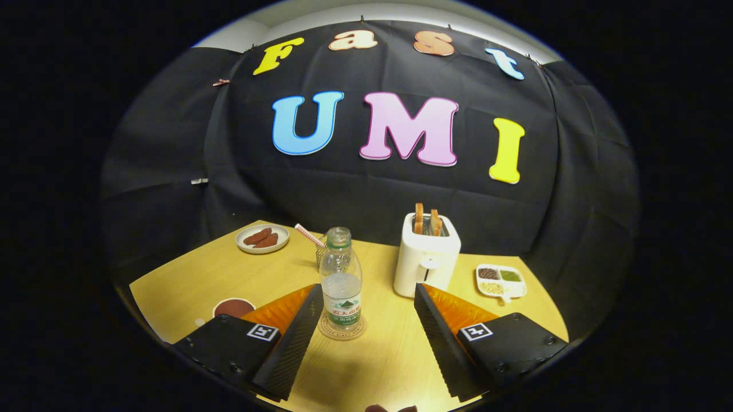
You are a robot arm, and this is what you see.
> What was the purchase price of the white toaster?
Cannot be determined from the photo.
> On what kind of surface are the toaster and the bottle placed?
They are placed on a light wood-coloured table.
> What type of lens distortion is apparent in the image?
Fisheye distortion with dark, rounded edges.
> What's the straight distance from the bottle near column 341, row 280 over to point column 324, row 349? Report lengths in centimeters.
15.3 cm.
